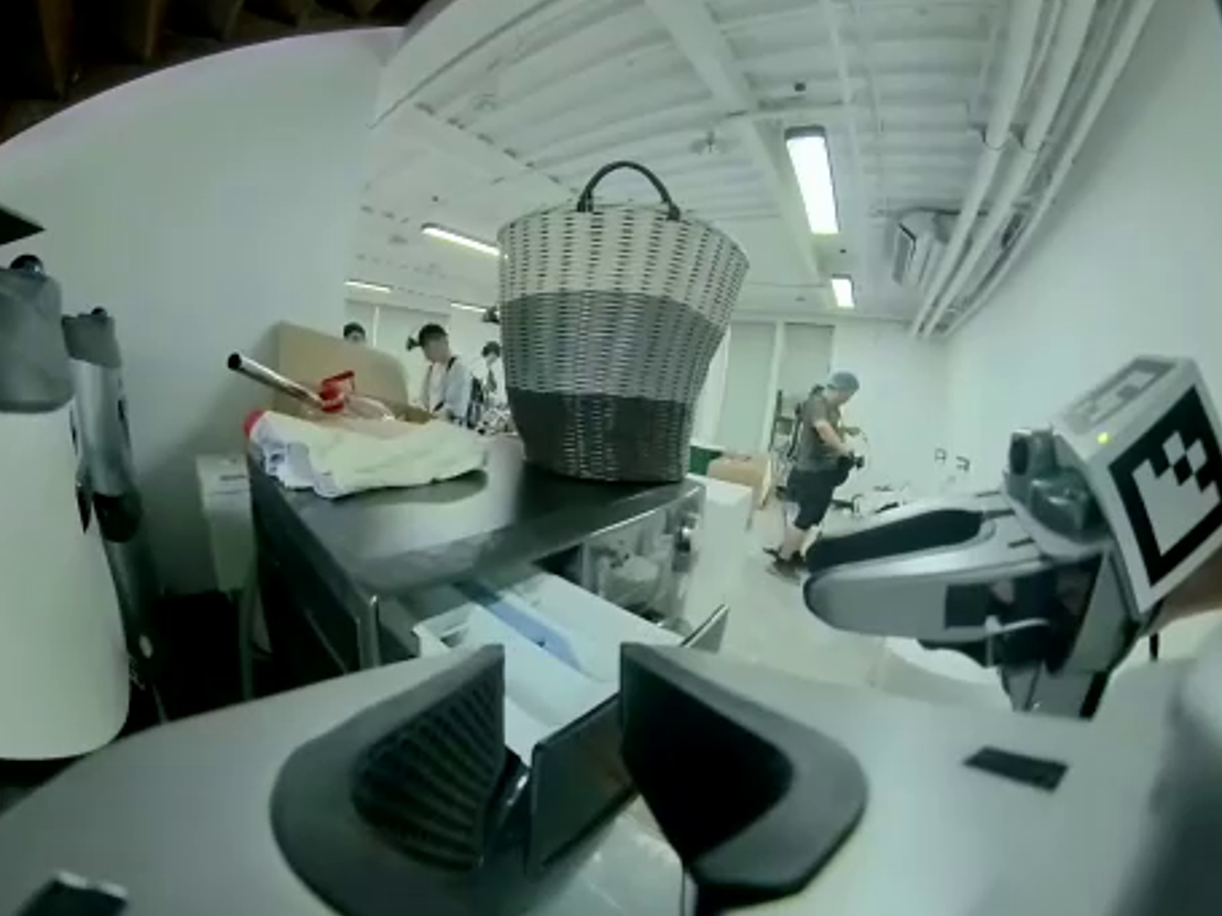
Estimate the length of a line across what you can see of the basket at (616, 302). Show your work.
Actual span ≈ 37.5 cm
Opposite edges: (503, 321), (729, 321)
Apparent span = 729 − 503 = 226 px
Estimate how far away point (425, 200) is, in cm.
339.8
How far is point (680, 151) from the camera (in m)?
2.251
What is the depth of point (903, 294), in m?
3.402
